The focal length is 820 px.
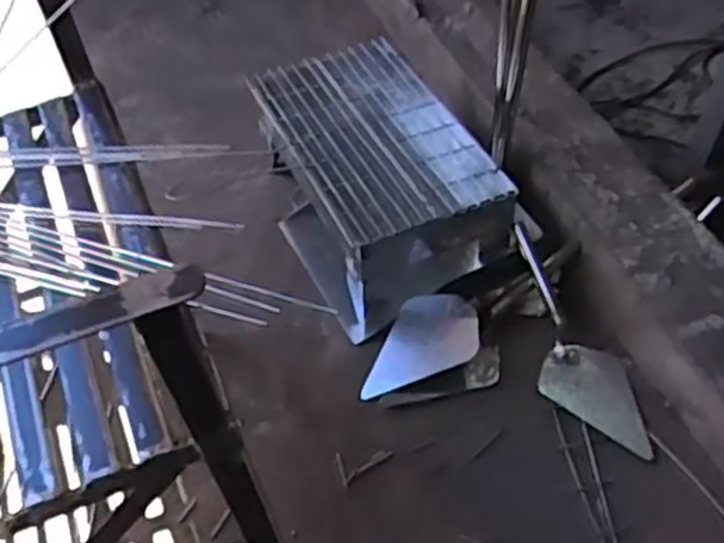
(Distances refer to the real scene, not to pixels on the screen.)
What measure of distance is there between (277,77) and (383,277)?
0.341 m

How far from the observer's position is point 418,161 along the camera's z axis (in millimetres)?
1100

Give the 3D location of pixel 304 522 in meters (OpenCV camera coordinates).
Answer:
(-0.064, 0.280, 0.914)

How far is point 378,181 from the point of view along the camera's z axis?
3.468 feet

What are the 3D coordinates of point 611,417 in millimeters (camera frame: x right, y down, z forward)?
(302, 177, 999)

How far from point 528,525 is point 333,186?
46.5 centimetres

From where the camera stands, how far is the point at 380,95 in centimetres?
119.8

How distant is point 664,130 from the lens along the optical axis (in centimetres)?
180.9

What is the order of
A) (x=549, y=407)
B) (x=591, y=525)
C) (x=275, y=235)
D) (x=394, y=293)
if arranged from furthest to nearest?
(x=275, y=235)
(x=394, y=293)
(x=549, y=407)
(x=591, y=525)

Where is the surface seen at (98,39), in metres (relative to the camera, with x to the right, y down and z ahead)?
(-0.501, -0.441, 1.555)

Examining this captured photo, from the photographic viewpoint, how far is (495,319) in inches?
42.28

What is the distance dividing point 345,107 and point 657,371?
0.552m

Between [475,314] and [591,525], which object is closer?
[591,525]

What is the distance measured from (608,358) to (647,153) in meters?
0.870

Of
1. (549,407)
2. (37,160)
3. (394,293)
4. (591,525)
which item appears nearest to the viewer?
(37,160)

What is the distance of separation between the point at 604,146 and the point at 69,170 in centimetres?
77.4

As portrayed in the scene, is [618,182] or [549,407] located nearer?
[549,407]

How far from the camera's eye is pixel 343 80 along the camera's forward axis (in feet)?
3.971

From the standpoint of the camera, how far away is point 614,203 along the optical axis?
1106 mm

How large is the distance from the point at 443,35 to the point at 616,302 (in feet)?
1.821

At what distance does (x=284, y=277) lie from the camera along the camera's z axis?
47.21 inches

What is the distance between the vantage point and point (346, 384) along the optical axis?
3.430 ft

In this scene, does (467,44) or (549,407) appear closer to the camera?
(549,407)
